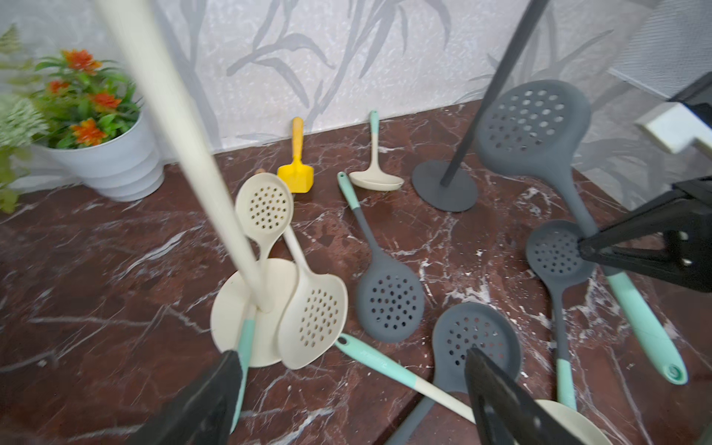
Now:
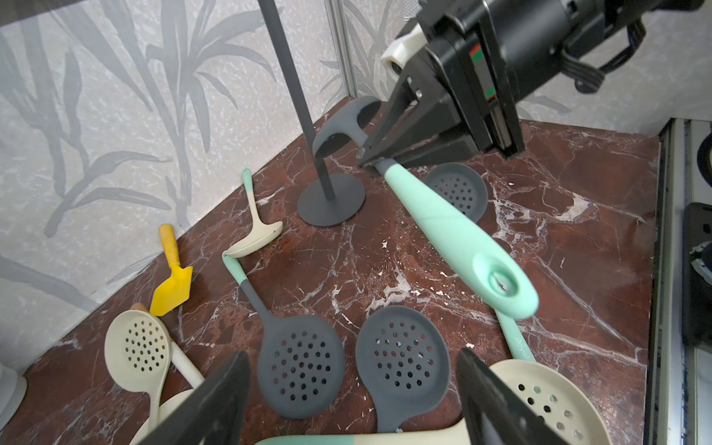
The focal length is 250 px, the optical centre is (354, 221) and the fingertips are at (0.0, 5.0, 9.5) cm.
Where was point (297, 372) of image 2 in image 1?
[388, 304]
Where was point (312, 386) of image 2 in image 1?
[394, 321]
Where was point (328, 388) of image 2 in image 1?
[404, 331]
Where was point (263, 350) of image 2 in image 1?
[371, 272]
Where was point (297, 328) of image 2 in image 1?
[401, 274]
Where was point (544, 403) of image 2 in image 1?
out of view
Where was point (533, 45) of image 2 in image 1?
out of view
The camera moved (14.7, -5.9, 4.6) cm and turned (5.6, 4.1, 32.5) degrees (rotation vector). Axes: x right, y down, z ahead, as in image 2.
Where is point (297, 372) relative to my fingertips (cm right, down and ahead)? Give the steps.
Match in image 1: (388, 304)
Lens distortion: small
Without the rotation = (388, 304) rotated by (-5.6, -4.1, -32.5) degrees = (418, 302)
Shift in x = 418 - 297 = 121 px
Pixels from centre = 418 - 354 = 64 px
Depth = (focal length · move right - pixels from centre · move ahead) / shift = (250 · 14.7 - 64 · 4.6) / 121 = (3675 - 294.4) / 121 = 3380.6 / 121 = 27.9 cm
Right of the camera ≈ -6.4 cm
Down from the camera ≈ 15.8 cm
From the fingertips = (right, down, depth) - fingertips = (-6.4, 15.8, 27.9) - (0.0, 5.0, 9.5) = (-6.4, 10.8, 18.4) cm
Would closing now pinch that exact spot? no
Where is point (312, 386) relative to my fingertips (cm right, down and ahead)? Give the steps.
Match in image 1: (394, 321)
Lens distortion: small
Without the rotation = (394, 321) rotated by (-5.6, -4.1, -32.5) degrees = (433, 314)
Shift in x = 433 - 312 = 121 px
Pixels from centre = 433 - 354 = 79 px
Depth = (focal length · move right - pixels from centre · move ahead) / shift = (250 · 14.7 - 79 · 4.6) / 121 = (3675 - 363.4) / 121 = 3311.6 / 121 = 27.4 cm
Right of the camera ≈ -4.7 cm
Down from the camera ≈ 16.9 cm
From the fingertips = (right, down, depth) - fingertips = (-4.7, 16.9, 27.4) - (0.0, 5.0, 9.5) = (-4.7, 11.9, 17.9) cm
Would closing now pinch that exact spot? no
